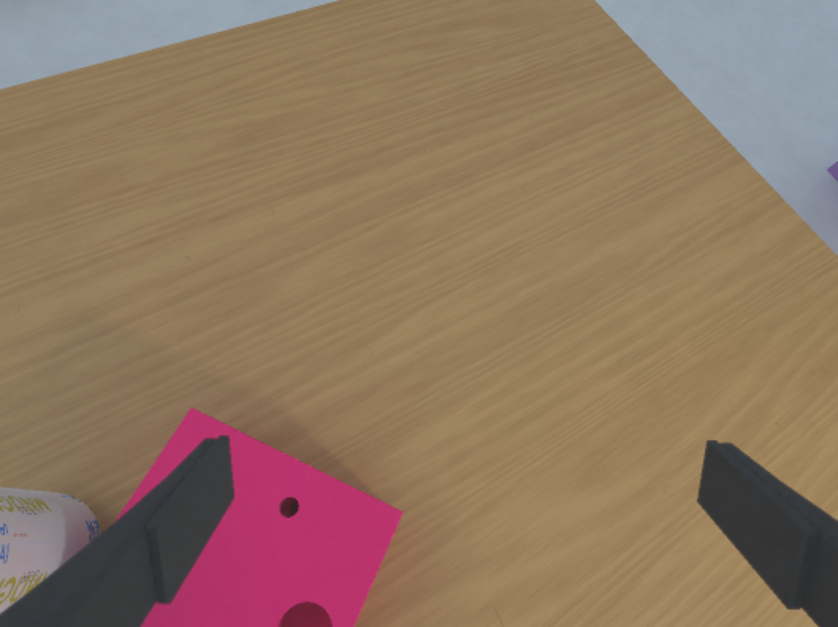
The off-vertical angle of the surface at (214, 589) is 90 deg.
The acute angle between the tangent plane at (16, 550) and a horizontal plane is 90 deg.
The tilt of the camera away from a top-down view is 23 deg.
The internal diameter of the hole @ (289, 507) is 1.0 centimetres.
